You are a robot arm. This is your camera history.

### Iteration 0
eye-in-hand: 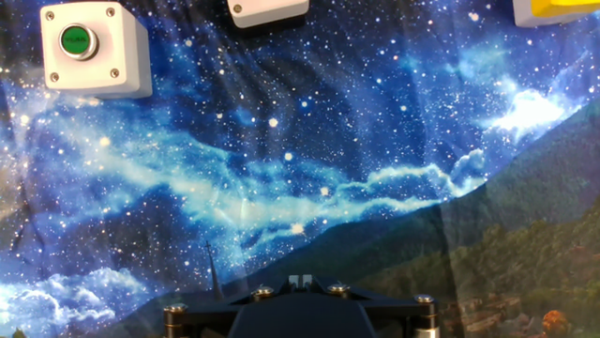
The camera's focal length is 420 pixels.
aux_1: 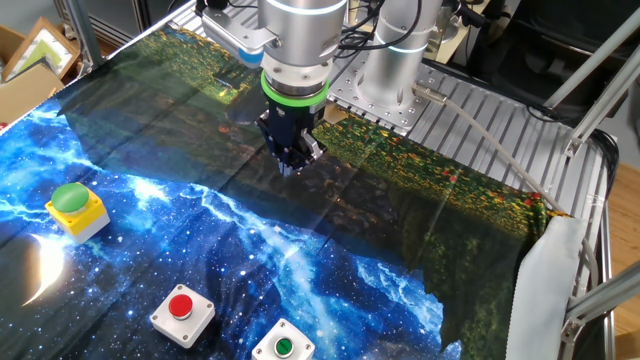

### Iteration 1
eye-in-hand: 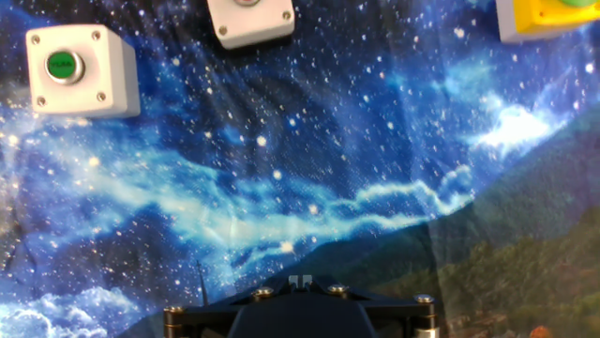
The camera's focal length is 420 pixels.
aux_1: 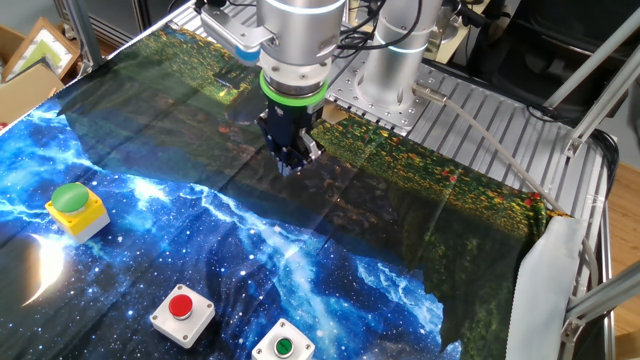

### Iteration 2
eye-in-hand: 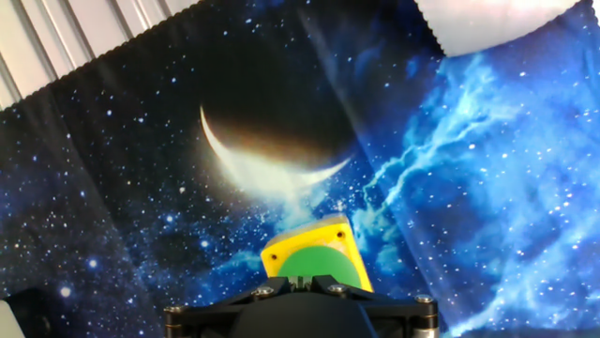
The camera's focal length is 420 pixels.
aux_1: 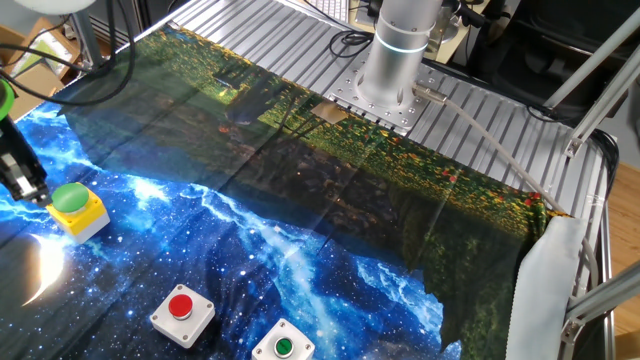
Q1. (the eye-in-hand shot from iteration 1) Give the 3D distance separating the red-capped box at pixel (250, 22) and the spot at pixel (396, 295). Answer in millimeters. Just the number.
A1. 306

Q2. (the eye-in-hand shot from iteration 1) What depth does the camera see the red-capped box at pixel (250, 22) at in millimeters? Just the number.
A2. 374

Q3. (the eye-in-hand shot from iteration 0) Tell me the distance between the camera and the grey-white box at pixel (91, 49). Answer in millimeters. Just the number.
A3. 357

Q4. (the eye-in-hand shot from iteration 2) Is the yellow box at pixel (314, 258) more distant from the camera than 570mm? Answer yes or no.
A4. No.

